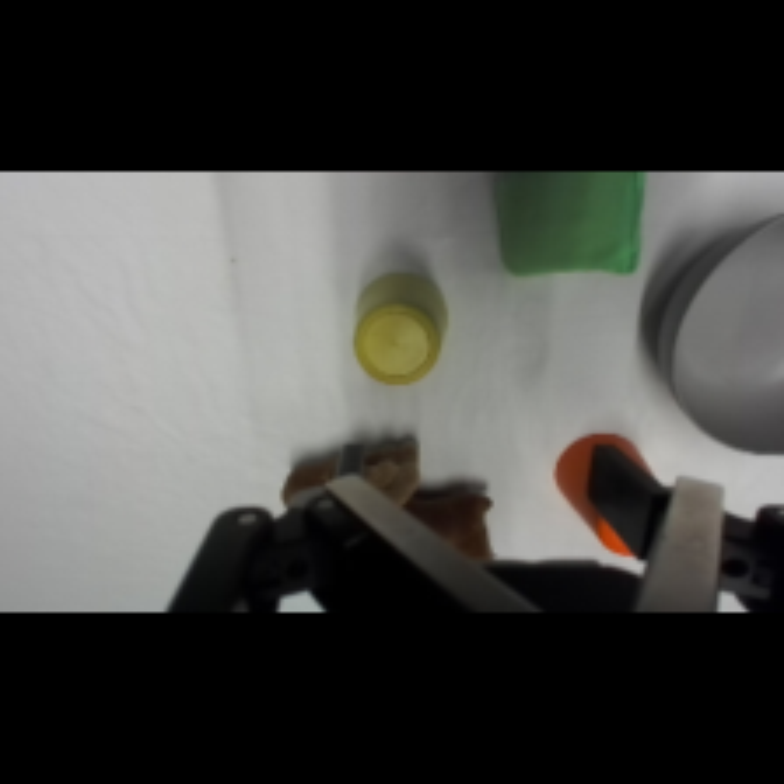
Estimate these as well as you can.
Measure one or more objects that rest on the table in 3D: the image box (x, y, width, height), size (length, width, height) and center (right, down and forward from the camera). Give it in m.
- yellow cylinder: [354, 273, 94, 112]; [0.067, 0.060, 0.090]; [0.008, -0.050, 0.312] m

